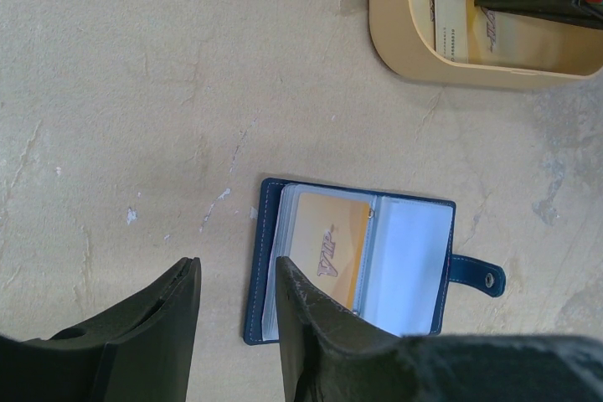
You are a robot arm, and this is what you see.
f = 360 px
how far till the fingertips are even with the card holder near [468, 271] approx. 6.0 cm
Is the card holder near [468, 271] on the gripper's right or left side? right
